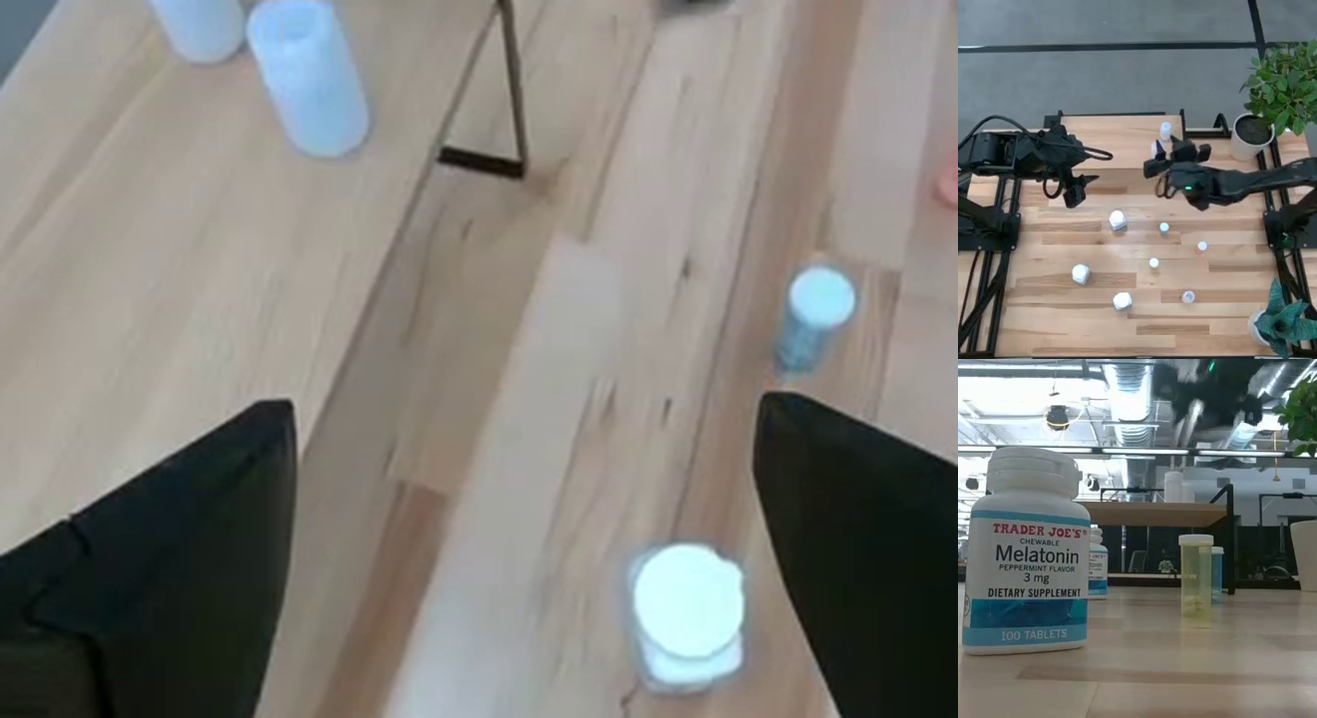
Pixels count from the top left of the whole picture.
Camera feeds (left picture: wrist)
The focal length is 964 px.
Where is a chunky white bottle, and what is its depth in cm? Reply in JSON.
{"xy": [686, 615], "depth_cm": 34.3}
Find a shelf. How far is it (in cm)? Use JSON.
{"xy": [176, 176], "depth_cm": 38.5}
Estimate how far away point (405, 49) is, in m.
0.401
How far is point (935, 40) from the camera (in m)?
0.548
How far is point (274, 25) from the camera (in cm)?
34.0
